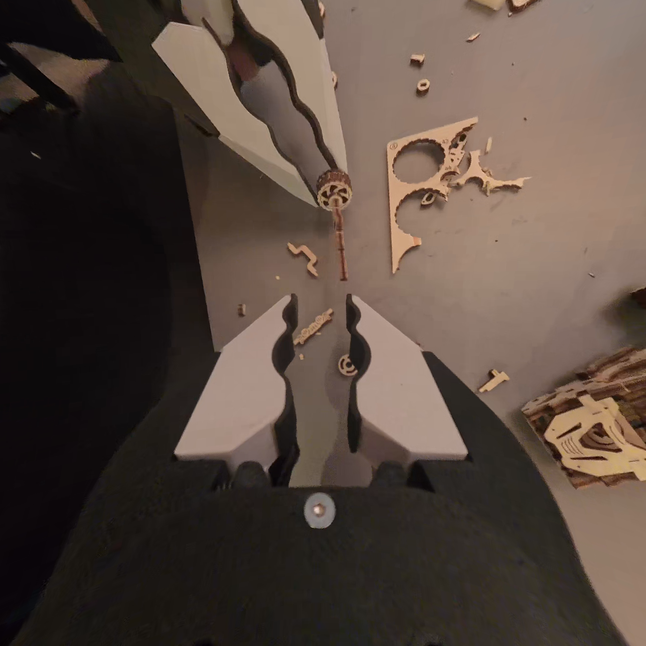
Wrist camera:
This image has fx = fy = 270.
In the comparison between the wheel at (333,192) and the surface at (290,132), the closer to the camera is the wheel at (333,192).
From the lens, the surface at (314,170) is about 199 mm away.
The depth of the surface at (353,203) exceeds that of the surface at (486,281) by 28 mm.
